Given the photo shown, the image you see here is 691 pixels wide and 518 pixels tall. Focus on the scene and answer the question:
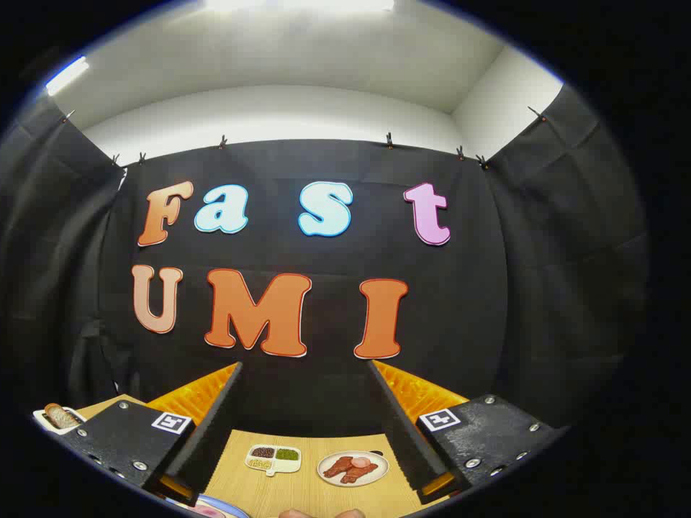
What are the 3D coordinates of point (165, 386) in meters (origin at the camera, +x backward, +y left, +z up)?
(-0.641, 0.738, -0.632)

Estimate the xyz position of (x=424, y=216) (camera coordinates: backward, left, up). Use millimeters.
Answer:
(-899, -319, 192)

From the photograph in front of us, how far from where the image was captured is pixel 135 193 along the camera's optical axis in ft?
2.822

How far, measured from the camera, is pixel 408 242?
853mm

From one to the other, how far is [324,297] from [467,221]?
0.709 metres

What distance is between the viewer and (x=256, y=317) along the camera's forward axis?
71.4cm

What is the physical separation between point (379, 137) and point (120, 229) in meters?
1.769

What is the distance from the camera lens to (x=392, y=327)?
0.747m

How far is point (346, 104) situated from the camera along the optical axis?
1567mm

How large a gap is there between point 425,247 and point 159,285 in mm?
1066

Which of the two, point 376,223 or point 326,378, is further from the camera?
point 376,223

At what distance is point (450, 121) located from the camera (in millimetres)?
1761

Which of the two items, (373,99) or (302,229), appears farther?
(373,99)

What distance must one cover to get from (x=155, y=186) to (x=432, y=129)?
209.5 cm

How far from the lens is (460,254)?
34.09 inches

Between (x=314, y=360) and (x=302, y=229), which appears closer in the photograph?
(x=314, y=360)

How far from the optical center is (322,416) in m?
0.639
